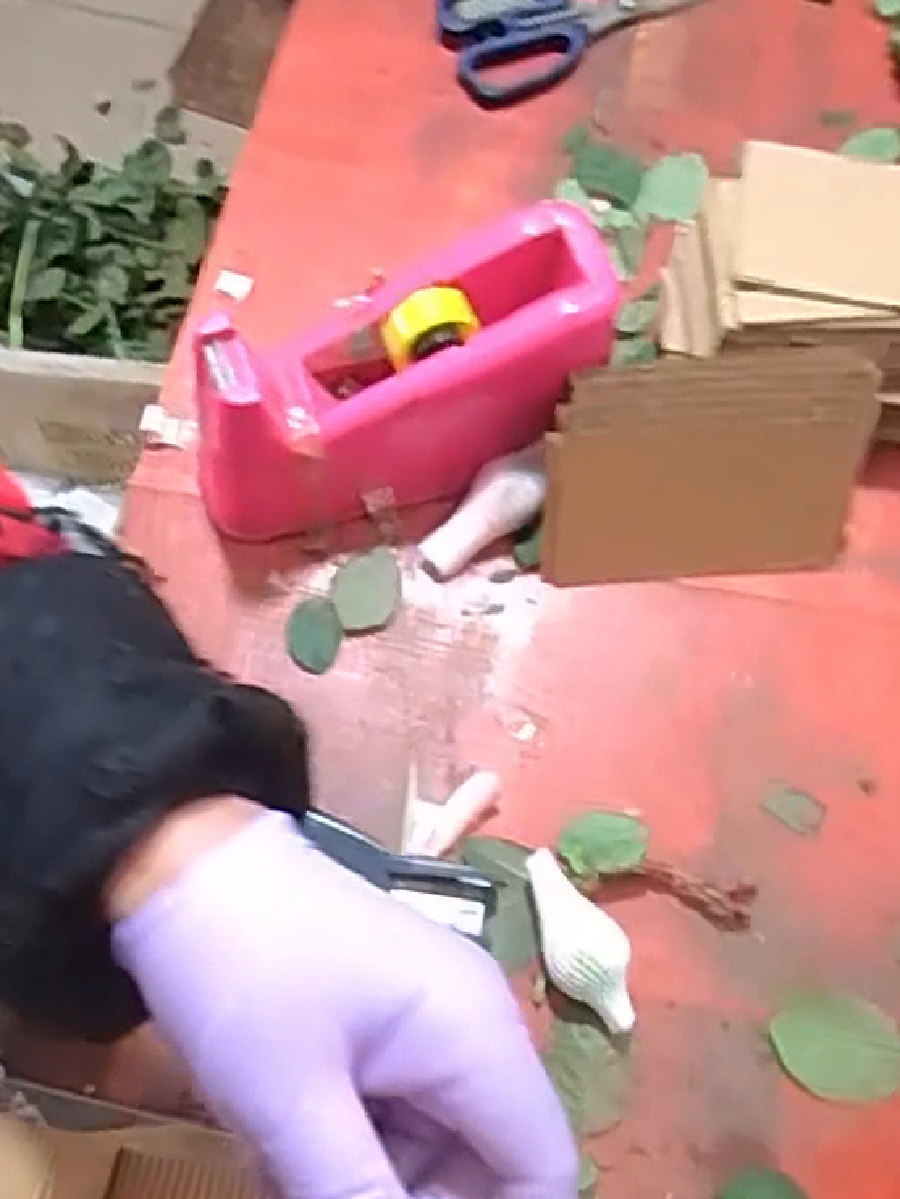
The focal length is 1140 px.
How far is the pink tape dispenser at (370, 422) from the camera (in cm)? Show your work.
Opposite edges: (197, 455), (619, 307)
True span: about 21.3 cm
Span in the image = sqrt((619 - 197)^2 + (455 - 307)^2) = 447 px
Distance = focal length * true span / span in the image = 1140 * 21.3 / 447 = 54.3 cm
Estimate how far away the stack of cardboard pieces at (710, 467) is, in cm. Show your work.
Opposite edges: (545, 461), (873, 437)
True span: about 15.7 cm
Span in the image = sqrt((873 - 545)^2 + (461 - 437)^2) = 329 px
Distance = focal length * true span / span in the image = 1140 * 15.7 / 329 = 54.4 cm
